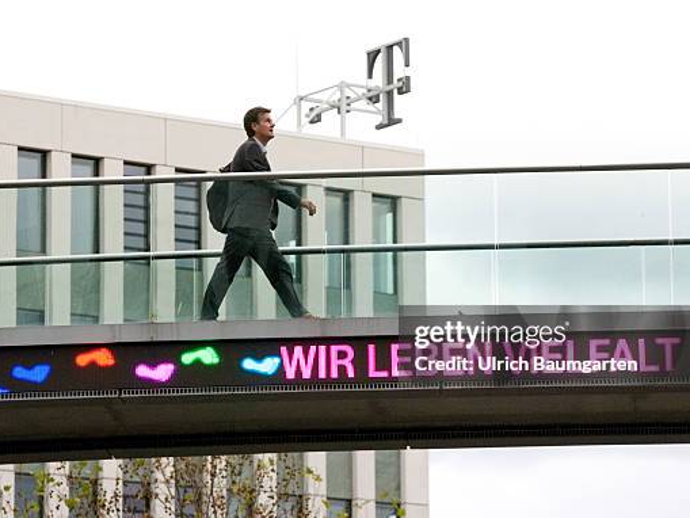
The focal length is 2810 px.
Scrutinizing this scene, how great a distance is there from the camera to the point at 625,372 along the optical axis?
22001 mm

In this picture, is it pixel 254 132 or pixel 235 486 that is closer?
pixel 254 132

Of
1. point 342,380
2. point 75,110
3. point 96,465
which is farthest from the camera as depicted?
point 75,110

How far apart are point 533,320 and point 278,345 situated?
6.70ft

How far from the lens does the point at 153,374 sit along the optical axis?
73.8ft

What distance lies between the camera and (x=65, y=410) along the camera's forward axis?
23.1m

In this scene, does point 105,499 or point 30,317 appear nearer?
point 30,317

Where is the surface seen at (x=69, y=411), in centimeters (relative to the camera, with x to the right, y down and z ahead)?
(-228, 126, 2323)

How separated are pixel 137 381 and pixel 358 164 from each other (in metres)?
46.9

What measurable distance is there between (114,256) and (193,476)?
2334cm

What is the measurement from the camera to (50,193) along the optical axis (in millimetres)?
23513

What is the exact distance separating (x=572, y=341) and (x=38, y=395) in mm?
4314

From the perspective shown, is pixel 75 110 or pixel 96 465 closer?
pixel 96 465

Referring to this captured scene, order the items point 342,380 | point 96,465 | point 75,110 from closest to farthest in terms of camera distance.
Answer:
point 342,380 < point 96,465 < point 75,110

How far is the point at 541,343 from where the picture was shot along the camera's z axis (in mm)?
22090

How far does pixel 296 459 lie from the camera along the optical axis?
5999 centimetres

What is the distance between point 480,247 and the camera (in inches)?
893

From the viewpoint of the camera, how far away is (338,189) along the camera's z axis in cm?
2305

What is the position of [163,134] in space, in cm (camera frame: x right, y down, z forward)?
(-415, -283, 6403)

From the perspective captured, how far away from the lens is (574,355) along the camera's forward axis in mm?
22014

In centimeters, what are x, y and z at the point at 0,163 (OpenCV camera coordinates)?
(-755, -210, 6148)

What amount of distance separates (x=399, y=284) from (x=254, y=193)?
1431 millimetres

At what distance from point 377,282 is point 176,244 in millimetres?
1694
